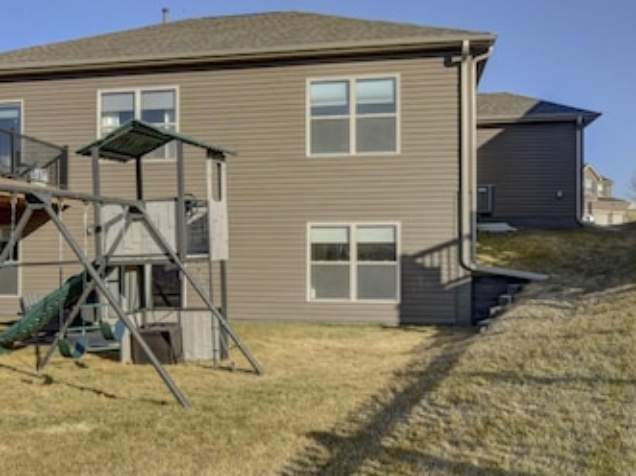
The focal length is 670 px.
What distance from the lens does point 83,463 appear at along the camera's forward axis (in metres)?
5.13

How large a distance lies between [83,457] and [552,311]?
735cm

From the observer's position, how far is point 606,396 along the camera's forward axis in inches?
229

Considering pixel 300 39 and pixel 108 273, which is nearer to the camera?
pixel 108 273

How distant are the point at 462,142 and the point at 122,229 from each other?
681 cm

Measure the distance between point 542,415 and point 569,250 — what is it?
44.2 feet

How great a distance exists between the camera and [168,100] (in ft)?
46.0

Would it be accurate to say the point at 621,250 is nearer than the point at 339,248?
No

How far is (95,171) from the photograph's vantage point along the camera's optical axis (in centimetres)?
935

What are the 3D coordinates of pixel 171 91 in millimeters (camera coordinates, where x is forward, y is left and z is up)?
(13953, 3105, 3130)

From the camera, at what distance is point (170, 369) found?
9.09m

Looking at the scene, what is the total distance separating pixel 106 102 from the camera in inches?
554

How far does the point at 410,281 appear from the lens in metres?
13.5

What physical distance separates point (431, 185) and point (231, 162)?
13.1 feet

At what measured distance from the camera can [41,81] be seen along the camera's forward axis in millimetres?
14087

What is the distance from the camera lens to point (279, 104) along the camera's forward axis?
13725 millimetres

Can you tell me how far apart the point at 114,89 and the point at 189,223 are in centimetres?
443

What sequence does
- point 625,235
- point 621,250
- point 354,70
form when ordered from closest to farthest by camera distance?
1. point 354,70
2. point 621,250
3. point 625,235

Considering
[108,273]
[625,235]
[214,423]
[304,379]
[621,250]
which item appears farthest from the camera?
[625,235]

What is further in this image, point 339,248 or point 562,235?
point 562,235

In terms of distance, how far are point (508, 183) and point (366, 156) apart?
38.8ft

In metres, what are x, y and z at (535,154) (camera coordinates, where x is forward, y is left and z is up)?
(23.89, -7.10, 2.83)

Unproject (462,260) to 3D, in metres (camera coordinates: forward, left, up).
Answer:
(13.47, -2.68, -0.41)
